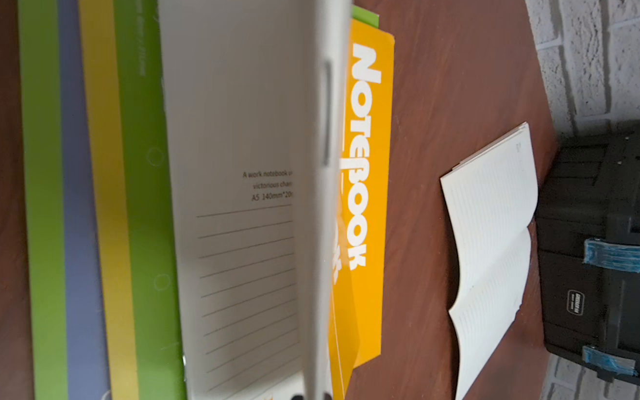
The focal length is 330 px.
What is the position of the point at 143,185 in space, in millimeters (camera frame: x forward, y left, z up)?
(132, 72, 5)

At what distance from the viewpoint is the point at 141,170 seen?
0.431 feet

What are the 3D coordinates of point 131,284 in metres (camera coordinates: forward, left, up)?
(0.131, 0.077, -0.033)

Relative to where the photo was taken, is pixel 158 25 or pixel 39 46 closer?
pixel 39 46

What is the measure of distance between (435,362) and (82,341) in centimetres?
32.5

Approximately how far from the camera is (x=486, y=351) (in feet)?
1.417

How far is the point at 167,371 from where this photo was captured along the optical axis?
142 mm

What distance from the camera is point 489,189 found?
379mm

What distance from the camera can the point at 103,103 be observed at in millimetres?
122

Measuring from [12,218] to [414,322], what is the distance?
0.292 m

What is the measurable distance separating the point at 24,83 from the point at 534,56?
0.537 meters

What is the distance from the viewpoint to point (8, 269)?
0.351ft

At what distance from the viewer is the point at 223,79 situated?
0.487ft

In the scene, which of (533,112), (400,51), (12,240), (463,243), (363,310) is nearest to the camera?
(12,240)

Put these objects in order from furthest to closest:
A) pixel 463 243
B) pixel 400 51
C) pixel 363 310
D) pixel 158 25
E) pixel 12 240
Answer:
1. pixel 463 243
2. pixel 400 51
3. pixel 363 310
4. pixel 158 25
5. pixel 12 240

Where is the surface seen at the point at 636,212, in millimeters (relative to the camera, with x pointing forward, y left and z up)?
(435, -413, -17)

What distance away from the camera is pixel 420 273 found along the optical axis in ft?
0.988

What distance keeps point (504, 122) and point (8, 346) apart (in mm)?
466

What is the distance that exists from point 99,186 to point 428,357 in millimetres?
321

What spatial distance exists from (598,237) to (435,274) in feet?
1.077

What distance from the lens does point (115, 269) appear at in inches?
4.98

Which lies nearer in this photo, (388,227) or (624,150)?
(388,227)

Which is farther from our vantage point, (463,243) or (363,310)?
(463,243)
